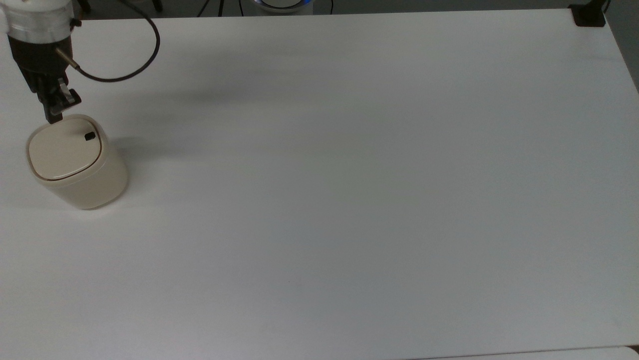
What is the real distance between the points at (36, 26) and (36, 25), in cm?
0.2
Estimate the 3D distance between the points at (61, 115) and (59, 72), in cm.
11.4
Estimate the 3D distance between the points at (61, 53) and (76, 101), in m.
0.07
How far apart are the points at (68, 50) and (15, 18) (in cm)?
8.3
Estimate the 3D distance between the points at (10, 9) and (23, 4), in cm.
2.0
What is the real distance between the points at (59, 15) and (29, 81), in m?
0.18
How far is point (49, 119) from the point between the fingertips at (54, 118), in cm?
1.4
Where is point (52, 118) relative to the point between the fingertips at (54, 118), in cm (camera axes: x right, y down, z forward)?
0.4, 0.2, -1.4
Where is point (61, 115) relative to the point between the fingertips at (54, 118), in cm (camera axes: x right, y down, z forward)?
1.8, -0.2, -1.1
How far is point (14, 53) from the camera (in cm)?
59.2
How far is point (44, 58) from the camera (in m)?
0.59
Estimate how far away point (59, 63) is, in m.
0.61
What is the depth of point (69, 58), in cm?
62.6
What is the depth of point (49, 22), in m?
0.55
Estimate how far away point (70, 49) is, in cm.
62.0
